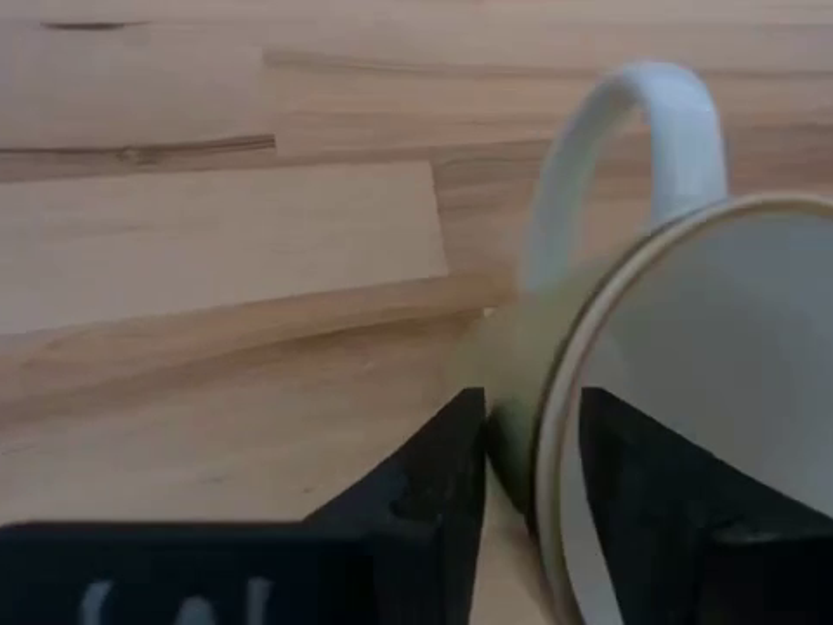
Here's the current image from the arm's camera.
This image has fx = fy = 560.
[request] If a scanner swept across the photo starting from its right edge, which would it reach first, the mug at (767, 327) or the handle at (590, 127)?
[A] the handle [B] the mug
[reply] [B] the mug
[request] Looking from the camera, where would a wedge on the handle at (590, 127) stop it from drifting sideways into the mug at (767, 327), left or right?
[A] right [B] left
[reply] [A] right
